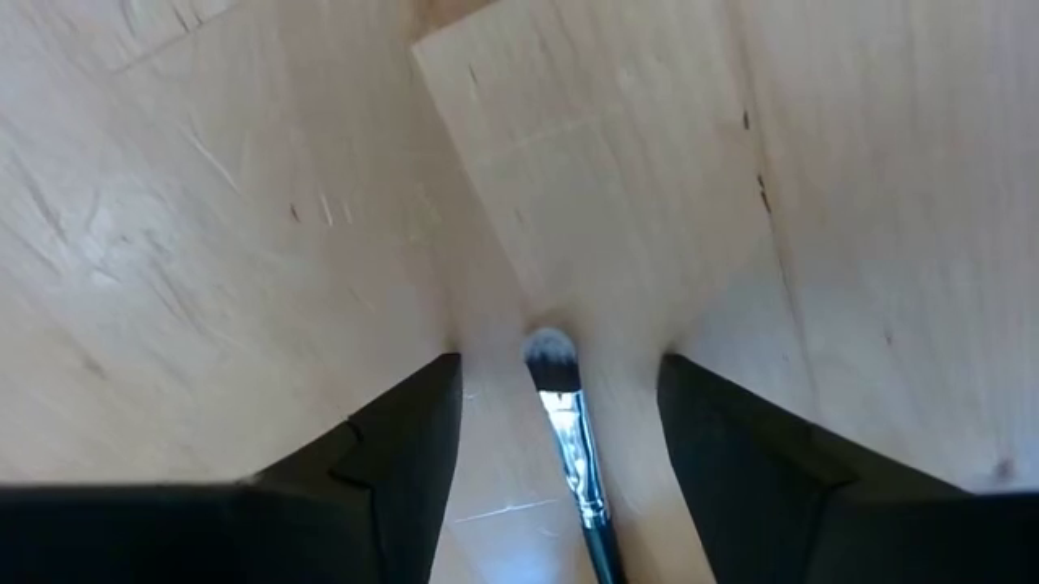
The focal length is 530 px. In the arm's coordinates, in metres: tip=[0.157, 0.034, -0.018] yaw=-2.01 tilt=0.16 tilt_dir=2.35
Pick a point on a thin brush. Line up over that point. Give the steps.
Thin brush: pixel (549, 349)
Where the gripper would land: (567, 378)
Offset right in the image ~ -0.004 m
Offset up in the image ~ 0.007 m
Image right, in the arm's axes = (cos(yaw), sin(yaw)) = (cos(-2.01), sin(-2.01)) = (-0.425, -0.905)
Image up, in the arm's axes = (-sin(yaw), cos(yaw)) = (0.905, -0.425)
Move = offset right * image right + offset up * image up = -0.004 * (-0.425, -0.905) + 0.007 * (0.905, -0.425) = (0.008, 0.001) m
Goal = tip + move = (0.157, 0.034) + (0.008, 0.001) = (0.165, 0.035) m
Distance to move = sqrt(0.008**2 + 0.001**2) = 0.008 m
Lined up to begin with (within 0.02 m)? 0.008 < 0.02, so yes
